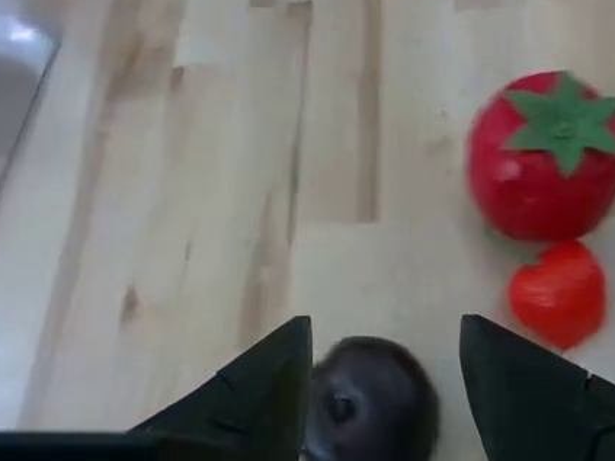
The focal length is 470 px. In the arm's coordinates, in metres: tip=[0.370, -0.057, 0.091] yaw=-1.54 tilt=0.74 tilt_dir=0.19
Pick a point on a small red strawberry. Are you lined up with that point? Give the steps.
Small red strawberry: pixel (556, 294)
Going straight down, the gripper lands at: (400, 369)
Gap right in the picture ≈ 0.061 m
Gap up in the picture ≈ 0.029 m
Picture right, in the arm's axes = (cos(yaw), sin(yaw)) = (cos(-1.54), sin(-1.54)) = (0.031, -1.000)
Picture up, in the arm's axes = (-sin(yaw), cos(yaw)) = (1.000, 0.031)
Move = gap right × picture right + gap up × picture up = 0.061 × (0.031, -1.000) + 0.029 × (1.000, 0.031) = (0.031, -0.060) m
Target = tip + move = (0.370, -0.057) + (0.031, -0.060) = (0.401, -0.117) m
Distance to move = √(0.031² + (-0.060)²) = 0.068 m
Lined up (within 0.02 m)? 0.068 ≥ 0.02, so no
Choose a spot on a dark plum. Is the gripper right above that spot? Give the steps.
Dark plum: pixel (372, 422)
Going straight down, the gripper lands at: (400, 369)
Gap right in the picture ≈ -0.010 m
Gap up in the picture ≈ -0.018 m
Picture right, in the arm's axes = (cos(yaw), sin(yaw)) = (cos(-1.54), sin(-1.54)) = (0.031, -1.000)
Picture up, in the arm's axes = (-sin(yaw), cos(yaw)) = (1.000, 0.031)
Move = gap right × picture right + gap up × picture up = -0.010 × (0.031, -1.000) + (-0.018) × (1.000, 0.031) = (-0.018, 0.009) m
Target = tip + move = (0.370, -0.057) + (-0.018, 0.009) = (0.352, -0.048) m
Distance to move = √((-0.018)² + 0.009²) = 0.02012 m
Lined up (within 0.02 m)? 0.02012 ≥ 0.02, so no
